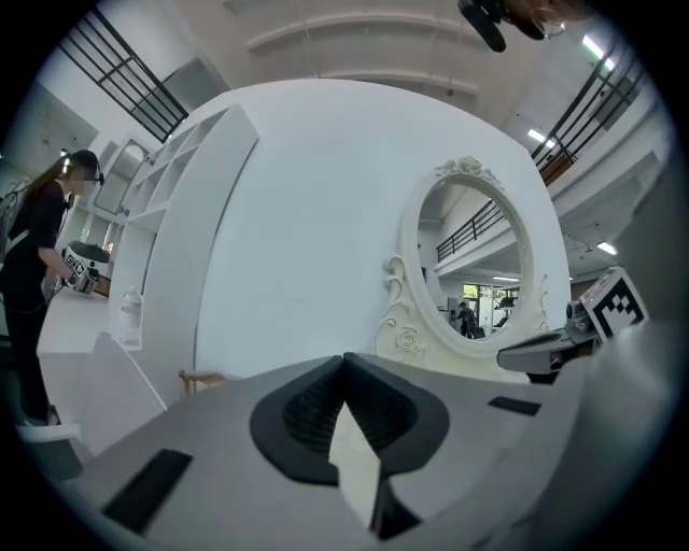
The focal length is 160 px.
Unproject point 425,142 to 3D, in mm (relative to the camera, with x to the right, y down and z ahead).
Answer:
(369, -579, 561)

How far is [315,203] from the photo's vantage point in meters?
0.569

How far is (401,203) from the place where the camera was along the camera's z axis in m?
0.522

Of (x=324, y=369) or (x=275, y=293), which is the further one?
(x=275, y=293)

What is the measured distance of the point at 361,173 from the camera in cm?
56.8

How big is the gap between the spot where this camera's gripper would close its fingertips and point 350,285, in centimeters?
38.6

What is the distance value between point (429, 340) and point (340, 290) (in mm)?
294

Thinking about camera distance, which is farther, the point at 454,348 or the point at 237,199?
the point at 237,199

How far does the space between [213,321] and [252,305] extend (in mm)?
212

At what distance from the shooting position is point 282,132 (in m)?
0.706

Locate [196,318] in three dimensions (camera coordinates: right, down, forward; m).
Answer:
(-0.620, 0.194, 0.535)

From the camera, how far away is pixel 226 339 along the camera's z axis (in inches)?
20.14

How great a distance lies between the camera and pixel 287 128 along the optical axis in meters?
0.709

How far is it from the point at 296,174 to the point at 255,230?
0.292 meters

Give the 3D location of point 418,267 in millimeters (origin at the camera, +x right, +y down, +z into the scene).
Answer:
(209, -14, 425)

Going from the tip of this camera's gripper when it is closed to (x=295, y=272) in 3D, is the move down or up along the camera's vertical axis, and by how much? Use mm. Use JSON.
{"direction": "up", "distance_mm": 52}

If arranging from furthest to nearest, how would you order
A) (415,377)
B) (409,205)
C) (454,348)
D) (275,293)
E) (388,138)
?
(388,138) → (275,293) → (409,205) → (454,348) → (415,377)

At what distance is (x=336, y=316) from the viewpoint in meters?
0.481

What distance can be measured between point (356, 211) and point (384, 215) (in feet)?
0.318

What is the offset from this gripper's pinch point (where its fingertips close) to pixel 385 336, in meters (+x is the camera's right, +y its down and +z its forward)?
(0.107, 0.118, 0.299)

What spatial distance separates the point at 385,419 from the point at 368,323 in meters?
0.415

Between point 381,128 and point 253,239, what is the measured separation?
0.771 metres

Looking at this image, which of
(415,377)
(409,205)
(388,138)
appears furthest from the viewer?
(388,138)

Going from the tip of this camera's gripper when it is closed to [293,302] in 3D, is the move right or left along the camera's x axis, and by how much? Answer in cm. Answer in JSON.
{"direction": "left", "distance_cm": 16.8}

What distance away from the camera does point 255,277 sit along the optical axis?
54.5 cm

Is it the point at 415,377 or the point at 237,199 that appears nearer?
the point at 415,377

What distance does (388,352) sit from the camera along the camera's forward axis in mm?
398
